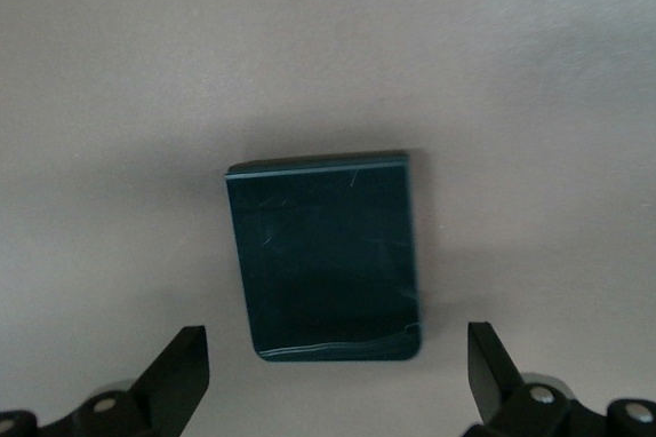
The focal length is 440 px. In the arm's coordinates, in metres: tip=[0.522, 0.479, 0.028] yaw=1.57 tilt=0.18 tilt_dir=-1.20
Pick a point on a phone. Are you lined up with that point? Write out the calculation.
Phone: at (325, 259)
Going straight down, the gripper lands at: (344, 316)
Error right in the picture ≈ -0.007 m
Error up in the picture ≈ 0.024 m
Picture right, in the arm's axes = (cos(yaw), sin(yaw)) = (cos(1.57), sin(1.57)) = (0.001, 1.000)
Picture up, in the arm's axes = (-sin(yaw), cos(yaw)) = (-1.000, 0.001)
Move = error right × picture right + error up × picture up = -0.007 × (0.001, 1.000) + 0.024 × (-1.000, 0.001) = (-0.024, -0.007) m
Goal = tip + move = (0.522, 0.479) + (-0.024, -0.007) = (0.498, 0.472) m
Distance to move = √((-0.024)² + (-0.007)²) = 0.025 m
Lined up (within 0.02 m)? 0.025 ≥ 0.02, so no
